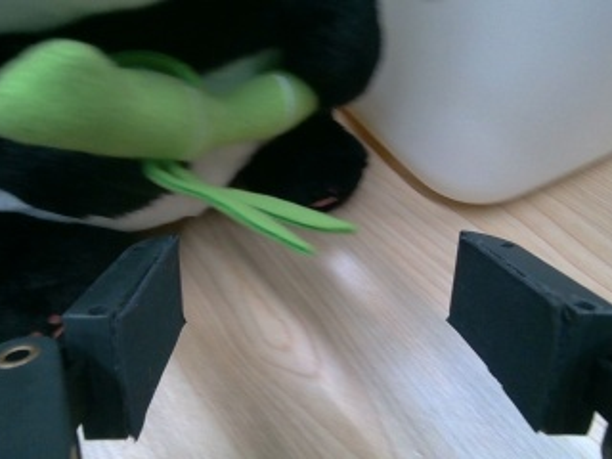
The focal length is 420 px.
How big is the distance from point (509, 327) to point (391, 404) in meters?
0.075

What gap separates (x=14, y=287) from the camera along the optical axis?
0.141m

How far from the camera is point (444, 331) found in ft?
0.527

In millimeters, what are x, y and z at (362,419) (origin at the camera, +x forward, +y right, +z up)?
(140, 19, -64)

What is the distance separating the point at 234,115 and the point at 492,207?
13.4cm

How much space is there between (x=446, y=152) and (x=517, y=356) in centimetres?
12.8

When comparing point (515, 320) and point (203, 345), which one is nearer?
point (515, 320)

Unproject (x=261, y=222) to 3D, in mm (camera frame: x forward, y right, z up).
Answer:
(124, -14, 2)

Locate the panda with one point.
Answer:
[69,123]

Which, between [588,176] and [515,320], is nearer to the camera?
[515,320]

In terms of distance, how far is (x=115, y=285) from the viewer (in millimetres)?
74

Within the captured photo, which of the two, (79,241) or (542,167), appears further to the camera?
(542,167)

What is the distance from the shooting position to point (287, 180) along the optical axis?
17.9cm

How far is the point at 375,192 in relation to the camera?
200mm

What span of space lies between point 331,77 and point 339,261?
0.253ft

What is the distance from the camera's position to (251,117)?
0.124 m

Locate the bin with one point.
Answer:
[526, 87]

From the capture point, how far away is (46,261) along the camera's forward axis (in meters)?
0.146

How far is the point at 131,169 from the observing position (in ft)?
0.382
